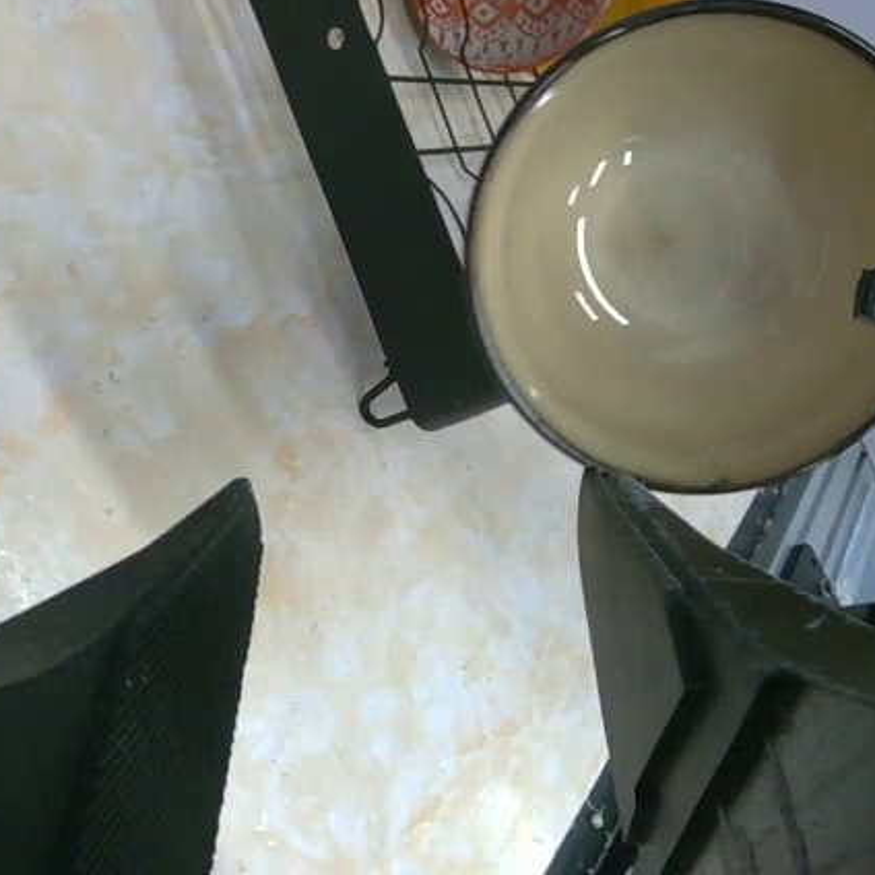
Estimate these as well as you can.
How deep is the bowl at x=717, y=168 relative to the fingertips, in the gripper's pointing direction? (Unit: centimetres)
12.7 cm
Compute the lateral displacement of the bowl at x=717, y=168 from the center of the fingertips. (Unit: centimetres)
Right 8.0 cm
